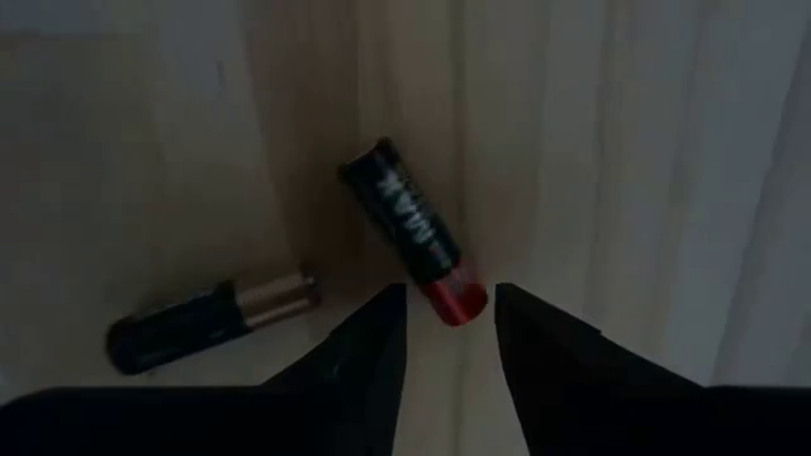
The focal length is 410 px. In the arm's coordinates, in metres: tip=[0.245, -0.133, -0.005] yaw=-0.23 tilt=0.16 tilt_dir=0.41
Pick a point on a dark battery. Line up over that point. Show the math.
Dark battery: pixel (415, 233)
Where the gripper would land: (448, 300)
Error right in the picture ≈ -0.011 m
Error up in the picture ≈ 0.021 m
Picture right, in the arm's axes = (cos(yaw), sin(yaw)) = (cos(-0.23), sin(-0.23)) = (0.974, -0.228)
Picture up, in the arm's axes = (-sin(yaw), cos(yaw)) = (0.228, 0.974)
Move = error right × picture right + error up × picture up = -0.011 × (0.974, -0.228) + 0.021 × (0.228, 0.974) = (-0.006, 0.023) m
Target = tip + move = (0.245, -0.133) + (-0.006, 0.023) = (0.239, -0.110) m
Length of the move = √((-0.006)² + 0.023²) = 0.024 m
Already lined up (within 0.02 m)? 0.024 ≥ 0.02, so no
